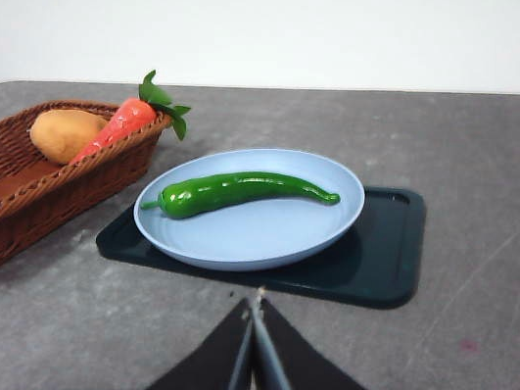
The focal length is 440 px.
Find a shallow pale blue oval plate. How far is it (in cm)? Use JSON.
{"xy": [263, 234], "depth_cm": 37.5}
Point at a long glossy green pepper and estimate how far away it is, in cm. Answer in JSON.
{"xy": [188, 198], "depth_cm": 39.0}
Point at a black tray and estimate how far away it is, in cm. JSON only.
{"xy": [370, 268], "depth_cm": 33.2}
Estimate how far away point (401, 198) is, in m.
0.41
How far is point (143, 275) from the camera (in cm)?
35.1
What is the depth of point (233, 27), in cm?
73.5
